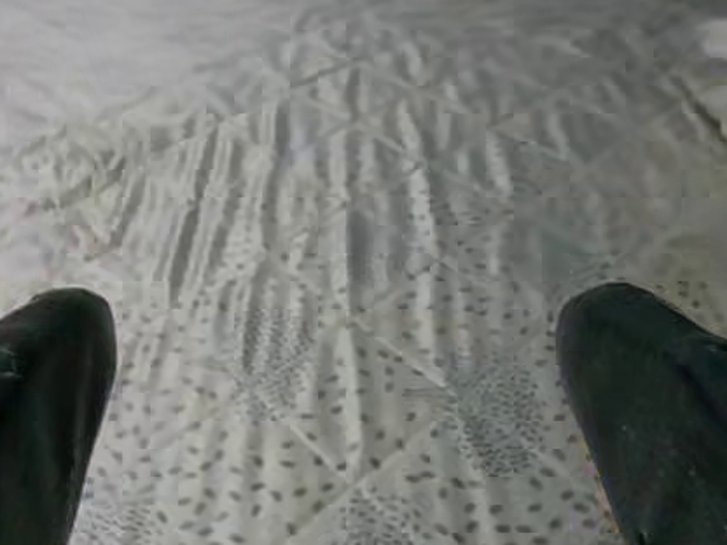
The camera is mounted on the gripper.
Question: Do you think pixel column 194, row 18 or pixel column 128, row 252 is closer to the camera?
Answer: Pixel column 128, row 252

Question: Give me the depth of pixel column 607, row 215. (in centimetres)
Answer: About 61.3 cm

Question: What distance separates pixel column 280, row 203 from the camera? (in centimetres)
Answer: About 61.4 cm

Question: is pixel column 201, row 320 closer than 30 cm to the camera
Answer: No

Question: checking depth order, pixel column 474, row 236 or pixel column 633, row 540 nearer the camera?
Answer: Pixel column 633, row 540

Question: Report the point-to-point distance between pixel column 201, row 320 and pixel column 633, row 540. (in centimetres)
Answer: About 45.6 cm

